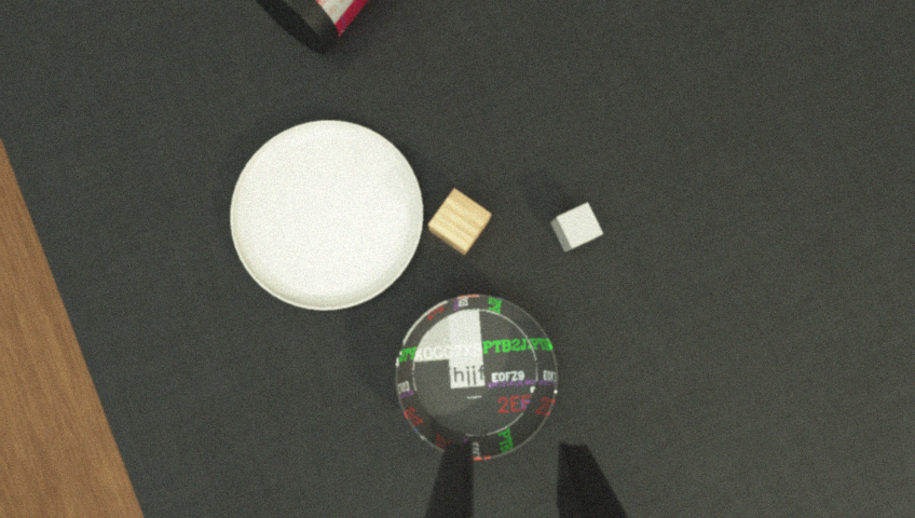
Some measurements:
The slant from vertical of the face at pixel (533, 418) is 20 deg.
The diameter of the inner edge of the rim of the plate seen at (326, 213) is 14 cm.
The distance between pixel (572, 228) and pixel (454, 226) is 8 cm.
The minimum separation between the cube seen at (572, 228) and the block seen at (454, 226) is 5 cm.
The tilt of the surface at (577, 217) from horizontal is 0 deg.
